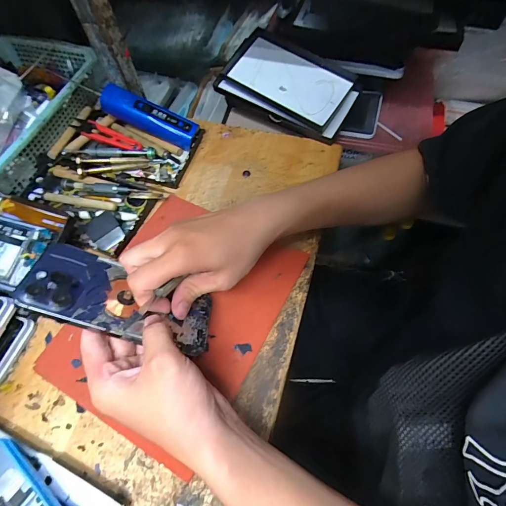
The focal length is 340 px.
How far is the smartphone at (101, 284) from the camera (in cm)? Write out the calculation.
Edges: (18, 284), (207, 346)
Actual span across the line of sight: about 17.9 cm
Apparent span = sqrt((207 - 18)^2 + (346 - 284)^2) = 199 px
Depth = focal length * actual span / apparent span = 340 * 17.9 / 199 = 30.6 cm
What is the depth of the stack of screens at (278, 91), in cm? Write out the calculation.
Edges: (231, 56), (347, 114)
Actual span across the line of sight: about 18.3 cm
Apparent span = sqrt((347 - 231)^2 + (114 - 56)^2) = 130 px
Depth = focal length * actual span / apparent span = 340 * 18.3 / 130 = 47.9 cm
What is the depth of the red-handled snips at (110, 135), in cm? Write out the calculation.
Edges: (78, 126), (143, 149)
Actual span across the line of sight: about 9.6 cm
Apparent span = sqrt((143 - 78)^2 + (149 - 126)^2) = 69 px
Depth = focal length * actual span / apparent span = 340 * 9.6 / 69 = 47.3 cm
